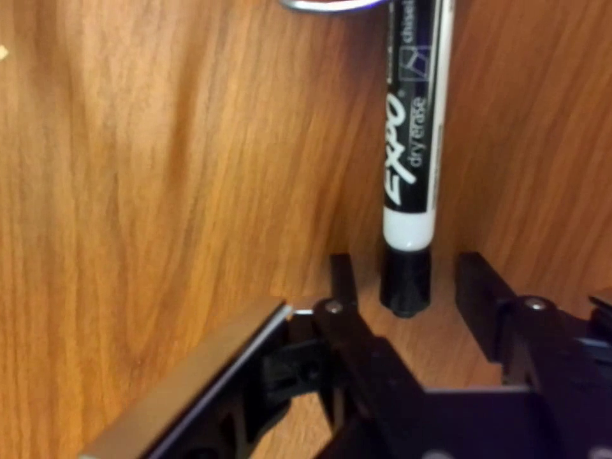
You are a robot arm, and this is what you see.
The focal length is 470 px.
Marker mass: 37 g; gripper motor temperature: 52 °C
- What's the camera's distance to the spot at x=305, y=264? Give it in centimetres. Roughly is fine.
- 17cm
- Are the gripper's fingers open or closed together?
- Open
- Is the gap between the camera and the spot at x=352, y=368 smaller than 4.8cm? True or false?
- false
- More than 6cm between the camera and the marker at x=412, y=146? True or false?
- true
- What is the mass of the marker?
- 37 g
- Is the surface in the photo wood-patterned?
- Yes, it has wood grain.
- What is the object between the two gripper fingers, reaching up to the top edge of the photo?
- It is an Expo dry erase marker.
